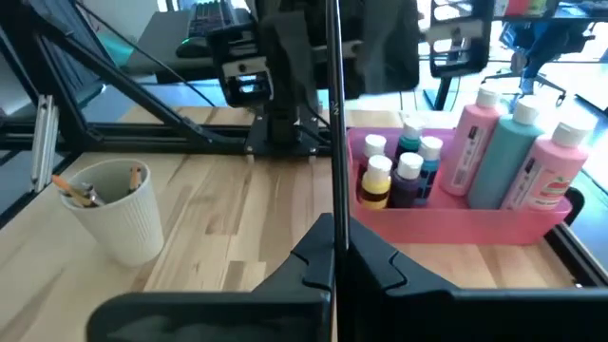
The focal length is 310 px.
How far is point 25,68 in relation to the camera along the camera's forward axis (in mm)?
453

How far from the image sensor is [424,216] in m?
0.355

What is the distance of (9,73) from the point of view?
90.02 inches

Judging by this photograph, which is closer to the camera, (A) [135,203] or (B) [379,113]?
(A) [135,203]

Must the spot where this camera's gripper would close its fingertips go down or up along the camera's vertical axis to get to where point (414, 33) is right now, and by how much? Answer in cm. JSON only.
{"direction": "up", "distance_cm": 9.8}

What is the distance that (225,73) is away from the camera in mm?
222

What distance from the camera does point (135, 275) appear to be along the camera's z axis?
354 mm

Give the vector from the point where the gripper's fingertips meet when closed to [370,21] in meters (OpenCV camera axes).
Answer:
(0.023, -0.103, 0.064)

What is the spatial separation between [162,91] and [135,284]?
0.548 m

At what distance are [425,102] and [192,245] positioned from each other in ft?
8.482

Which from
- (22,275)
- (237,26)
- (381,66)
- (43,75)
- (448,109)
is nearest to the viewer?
(381,66)

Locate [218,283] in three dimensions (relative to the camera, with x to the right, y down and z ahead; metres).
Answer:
(-0.105, 0.127, 0.347)

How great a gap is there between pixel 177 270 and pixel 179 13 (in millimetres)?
1020

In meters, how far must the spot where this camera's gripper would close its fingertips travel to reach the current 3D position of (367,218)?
0.266

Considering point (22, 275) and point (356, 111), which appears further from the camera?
point (356, 111)

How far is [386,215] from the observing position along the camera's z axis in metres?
0.357

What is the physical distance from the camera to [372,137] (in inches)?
16.12

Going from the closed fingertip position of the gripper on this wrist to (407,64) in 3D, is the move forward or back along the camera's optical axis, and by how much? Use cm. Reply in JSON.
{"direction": "forward", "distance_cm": 7.5}

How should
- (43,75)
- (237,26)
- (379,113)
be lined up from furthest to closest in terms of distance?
(379,113), (43,75), (237,26)

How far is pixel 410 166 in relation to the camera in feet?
1.195

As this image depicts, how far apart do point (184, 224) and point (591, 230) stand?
192.3 cm

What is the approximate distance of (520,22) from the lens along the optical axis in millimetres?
1787

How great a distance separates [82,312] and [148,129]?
343 millimetres

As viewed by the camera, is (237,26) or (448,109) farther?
(448,109)

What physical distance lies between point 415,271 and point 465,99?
2.884m

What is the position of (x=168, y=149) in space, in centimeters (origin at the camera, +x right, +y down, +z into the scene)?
(-25.1, -3.8, 54.2)

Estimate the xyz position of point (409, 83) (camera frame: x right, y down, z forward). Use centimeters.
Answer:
(6.1, -5.4, 18.9)
